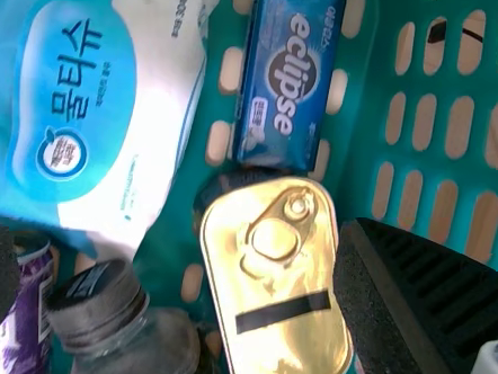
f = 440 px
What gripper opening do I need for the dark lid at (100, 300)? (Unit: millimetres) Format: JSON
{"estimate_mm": 38}
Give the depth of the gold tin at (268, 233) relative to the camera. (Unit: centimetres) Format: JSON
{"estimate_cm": 18.0}
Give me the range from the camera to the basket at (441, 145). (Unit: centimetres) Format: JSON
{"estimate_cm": 16.7}
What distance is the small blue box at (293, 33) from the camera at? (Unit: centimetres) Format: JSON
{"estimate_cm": 18.8}
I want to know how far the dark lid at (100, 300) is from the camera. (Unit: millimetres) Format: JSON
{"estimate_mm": 172}
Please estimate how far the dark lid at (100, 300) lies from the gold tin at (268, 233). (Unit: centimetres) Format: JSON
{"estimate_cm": 7.2}
